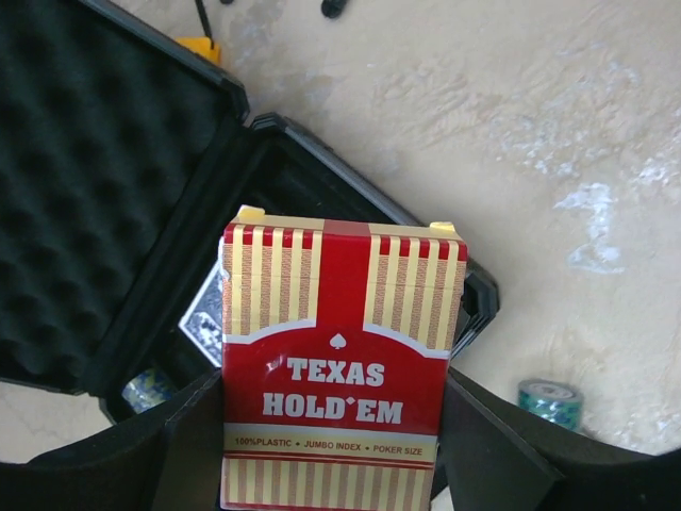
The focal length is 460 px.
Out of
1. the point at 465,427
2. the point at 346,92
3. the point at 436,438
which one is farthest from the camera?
the point at 346,92

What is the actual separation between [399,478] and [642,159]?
25.4cm

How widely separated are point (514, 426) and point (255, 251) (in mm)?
74

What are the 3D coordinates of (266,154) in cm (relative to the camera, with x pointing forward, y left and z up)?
(34.9, 5.6, 7.6)

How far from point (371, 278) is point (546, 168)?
9.04 inches

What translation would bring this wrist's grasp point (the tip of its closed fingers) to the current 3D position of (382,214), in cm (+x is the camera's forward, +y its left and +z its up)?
(16.5, -3.0, 6.5)

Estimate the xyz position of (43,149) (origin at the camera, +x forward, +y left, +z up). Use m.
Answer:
(0.324, 0.210, 0.075)

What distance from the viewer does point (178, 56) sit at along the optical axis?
0.308 metres

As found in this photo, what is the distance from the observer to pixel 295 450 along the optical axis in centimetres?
13.8

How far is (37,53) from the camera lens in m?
0.292

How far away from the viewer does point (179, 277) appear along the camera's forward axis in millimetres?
387

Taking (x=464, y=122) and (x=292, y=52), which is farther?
(x=292, y=52)

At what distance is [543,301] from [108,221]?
0.331 meters

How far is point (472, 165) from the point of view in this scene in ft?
1.064

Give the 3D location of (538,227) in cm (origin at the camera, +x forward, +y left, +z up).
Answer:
(30.9, -13.3, 1.9)

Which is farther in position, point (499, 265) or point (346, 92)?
point (346, 92)

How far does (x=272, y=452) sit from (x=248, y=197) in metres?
0.258

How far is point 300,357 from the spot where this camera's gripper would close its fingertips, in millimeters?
20

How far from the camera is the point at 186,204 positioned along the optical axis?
35.8 cm

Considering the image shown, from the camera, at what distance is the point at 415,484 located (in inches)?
5.55

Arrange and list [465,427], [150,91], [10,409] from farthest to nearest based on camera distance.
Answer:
[10,409] > [150,91] > [465,427]

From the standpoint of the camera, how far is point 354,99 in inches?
14.07

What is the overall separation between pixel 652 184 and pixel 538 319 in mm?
109

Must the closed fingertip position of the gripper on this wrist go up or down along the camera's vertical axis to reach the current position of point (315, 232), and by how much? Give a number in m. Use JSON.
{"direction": "up", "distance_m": 0.044}

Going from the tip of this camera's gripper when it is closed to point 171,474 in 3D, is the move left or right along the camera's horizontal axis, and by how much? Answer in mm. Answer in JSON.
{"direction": "left", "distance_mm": 30}

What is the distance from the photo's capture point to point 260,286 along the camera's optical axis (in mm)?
126

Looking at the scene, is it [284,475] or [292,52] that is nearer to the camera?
[284,475]
